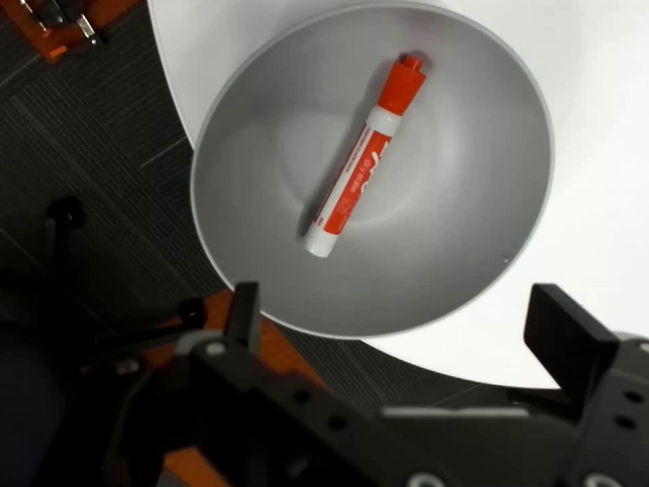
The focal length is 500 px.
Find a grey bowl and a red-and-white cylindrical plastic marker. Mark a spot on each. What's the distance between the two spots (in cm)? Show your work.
Grey bowl: pixel (440, 227), depth ≈ 29.6 cm
Red-and-white cylindrical plastic marker: pixel (404, 82), depth ≈ 25.0 cm
Gap across the image ≈ 7.8 cm
Depth gap = 29.6 - 25.0 = 4.6 cm
Total distance = √(gap across the image² + depth gap²) = √(7.8² + 4.6²) = 9.1 cm
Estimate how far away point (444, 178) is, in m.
0.29
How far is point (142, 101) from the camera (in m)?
0.99
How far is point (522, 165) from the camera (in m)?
0.25
